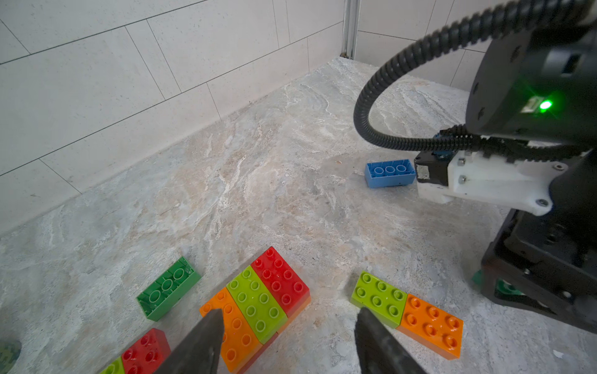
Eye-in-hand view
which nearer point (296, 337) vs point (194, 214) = point (296, 337)
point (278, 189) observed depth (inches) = 13.4
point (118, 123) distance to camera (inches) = 15.8
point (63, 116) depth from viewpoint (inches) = 13.7
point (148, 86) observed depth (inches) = 16.1
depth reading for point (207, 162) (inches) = 15.9
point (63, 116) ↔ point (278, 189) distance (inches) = 15.4
